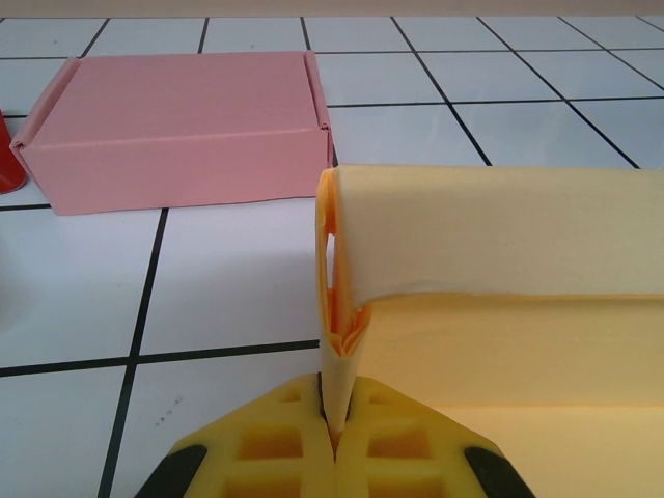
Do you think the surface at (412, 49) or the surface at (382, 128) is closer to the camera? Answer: the surface at (382, 128)
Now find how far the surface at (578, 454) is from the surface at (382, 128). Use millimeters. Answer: 224 millimetres
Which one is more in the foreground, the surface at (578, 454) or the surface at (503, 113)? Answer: the surface at (578, 454)
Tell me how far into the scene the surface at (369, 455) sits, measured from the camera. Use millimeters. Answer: 63 millimetres
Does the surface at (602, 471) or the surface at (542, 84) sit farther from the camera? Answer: the surface at (542, 84)
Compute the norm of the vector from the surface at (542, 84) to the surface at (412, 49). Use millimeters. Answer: 123 millimetres
